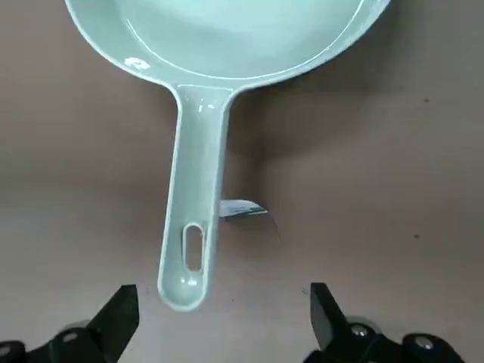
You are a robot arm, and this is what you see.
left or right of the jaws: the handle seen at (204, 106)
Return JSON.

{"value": "left"}

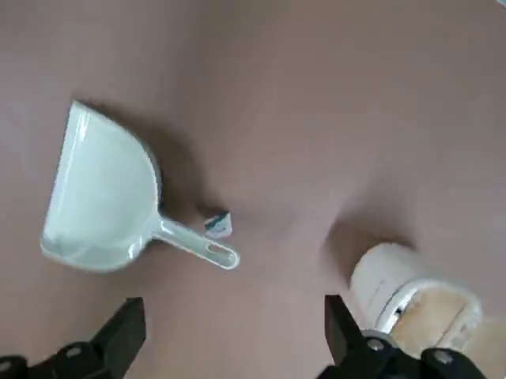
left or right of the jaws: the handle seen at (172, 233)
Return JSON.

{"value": "left"}

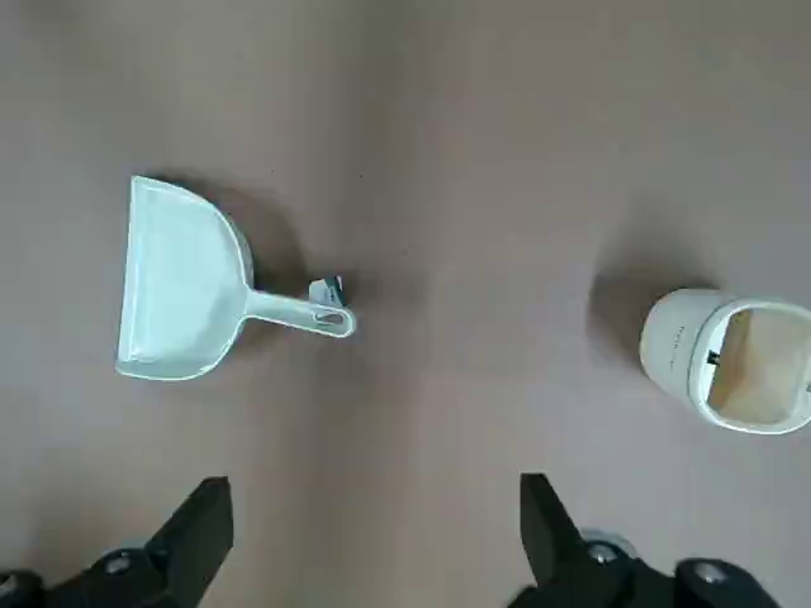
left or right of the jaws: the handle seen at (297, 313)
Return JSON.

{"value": "left"}

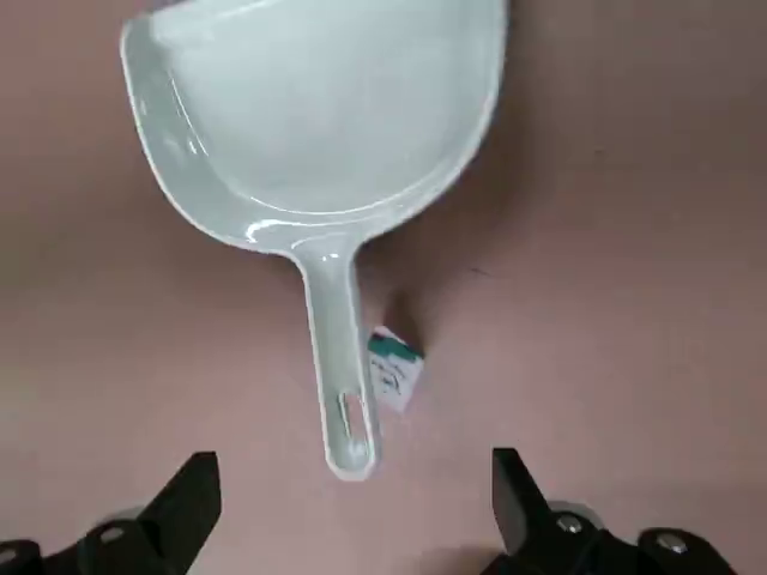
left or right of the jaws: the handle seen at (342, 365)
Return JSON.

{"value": "left"}

